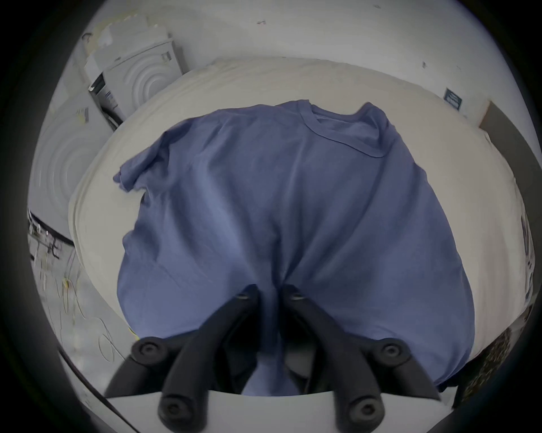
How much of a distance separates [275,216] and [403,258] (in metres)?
0.126

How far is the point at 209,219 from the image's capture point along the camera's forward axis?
0.140m

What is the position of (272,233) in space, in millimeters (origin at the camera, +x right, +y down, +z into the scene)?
(1, 14, 130)

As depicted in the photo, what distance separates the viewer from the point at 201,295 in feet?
0.372

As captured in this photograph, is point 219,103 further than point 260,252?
Yes

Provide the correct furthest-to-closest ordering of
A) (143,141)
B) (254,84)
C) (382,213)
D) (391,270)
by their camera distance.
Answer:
(254,84), (143,141), (382,213), (391,270)

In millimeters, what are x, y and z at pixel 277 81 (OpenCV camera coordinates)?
(16, -342, 307)

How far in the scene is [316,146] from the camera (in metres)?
0.167

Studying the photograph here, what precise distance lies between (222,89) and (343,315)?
498mm

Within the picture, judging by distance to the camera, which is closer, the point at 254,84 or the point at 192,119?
the point at 192,119

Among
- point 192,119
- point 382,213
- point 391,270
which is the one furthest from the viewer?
point 192,119

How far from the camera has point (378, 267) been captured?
0.365 feet

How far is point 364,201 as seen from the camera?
5.37 inches

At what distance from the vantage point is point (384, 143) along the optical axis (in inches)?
6.32

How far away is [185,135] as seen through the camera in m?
0.206

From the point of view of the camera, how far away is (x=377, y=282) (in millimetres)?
107

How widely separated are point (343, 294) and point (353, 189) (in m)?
0.097

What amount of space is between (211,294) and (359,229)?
5.35 inches

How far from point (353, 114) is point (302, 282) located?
0.808ft

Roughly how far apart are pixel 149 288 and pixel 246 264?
0.110m

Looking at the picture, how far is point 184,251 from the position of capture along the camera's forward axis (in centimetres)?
12.7

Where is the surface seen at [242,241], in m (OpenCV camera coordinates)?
(-0.023, 0.020, 0.125)

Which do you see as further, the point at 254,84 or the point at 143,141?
the point at 254,84
